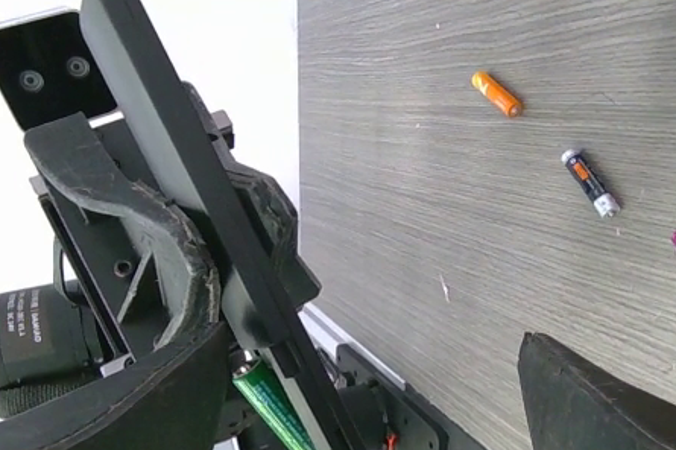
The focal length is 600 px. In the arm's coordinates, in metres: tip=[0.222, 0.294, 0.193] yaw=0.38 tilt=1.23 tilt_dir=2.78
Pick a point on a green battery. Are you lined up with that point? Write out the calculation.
Green battery: at (257, 383)
Going straight down, the gripper lands at: (372, 340)
Error right in the picture: about -0.019 m
Error up in the picture: about -0.014 m
Picture right, in the arm's axes = (cos(yaw), sin(yaw)) = (cos(0.38), sin(0.38)) = (0.929, 0.371)
Picture up, in the arm's axes = (-sin(yaw), cos(yaw)) = (-0.371, 0.929)
Move = error right * picture right + error up * picture up = -0.019 * (0.929, 0.371) + (-0.014) * (-0.371, 0.929) = (-0.012, -0.020) m
New position = tip + move = (0.222, 0.294) + (-0.012, -0.020) = (0.210, 0.274) m
Length of the move = sqrt((-0.012)^2 + (-0.020)^2) = 0.023 m
Lined up (within 0.02 m)? 0.023 >= 0.02, so no
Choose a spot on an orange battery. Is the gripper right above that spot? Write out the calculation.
Orange battery: at (483, 82)
Going straight down, the gripper lands at: (372, 340)
Error right in the picture: about -0.182 m, ignoring height (the point only appears right of the landing spot because of the viewpoint)
Error up in the picture: about 0.091 m
Picture right, in the arm's axes = (cos(yaw), sin(yaw)) = (cos(0.38), sin(0.38)) = (0.929, 0.371)
Picture up, in the arm's axes = (-sin(yaw), cos(yaw)) = (-0.371, 0.929)
Move = error right * picture right + error up * picture up = -0.182 * (0.929, 0.371) + 0.091 * (-0.371, 0.929) = (-0.203, 0.017) m
New position = tip + move = (0.222, 0.294) + (-0.203, 0.017) = (0.019, 0.311) m
Length of the move = sqrt((-0.203)^2 + 0.017^2) = 0.204 m
Lined up (within 0.02 m)? 0.204 >= 0.02, so no
